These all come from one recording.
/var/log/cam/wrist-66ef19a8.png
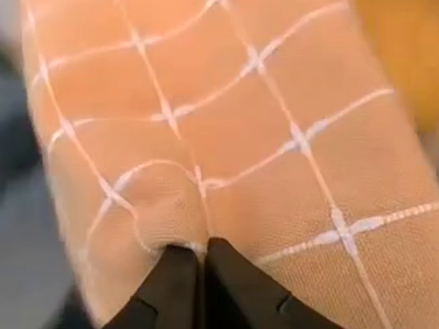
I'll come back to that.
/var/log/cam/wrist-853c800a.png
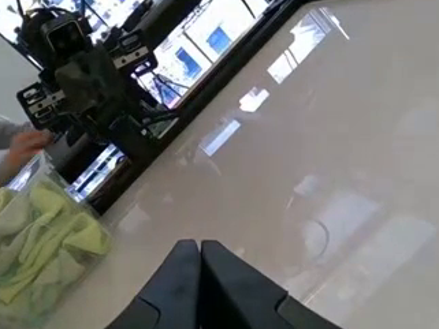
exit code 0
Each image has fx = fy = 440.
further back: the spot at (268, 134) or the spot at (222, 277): The spot at (268, 134).
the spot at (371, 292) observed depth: 28.1 centimeters.
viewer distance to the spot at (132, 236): 59.8 centimeters.
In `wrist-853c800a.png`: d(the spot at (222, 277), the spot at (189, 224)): 42.7 centimeters.
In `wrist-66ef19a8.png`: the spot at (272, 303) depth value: 7.2 centimeters.
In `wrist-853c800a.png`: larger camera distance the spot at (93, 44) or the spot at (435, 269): The spot at (93, 44).
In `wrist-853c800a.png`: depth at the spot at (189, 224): 50.5 centimeters.
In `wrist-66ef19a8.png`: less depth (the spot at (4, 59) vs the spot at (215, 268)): The spot at (215, 268).
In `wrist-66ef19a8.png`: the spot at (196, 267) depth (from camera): 8.9 centimeters.
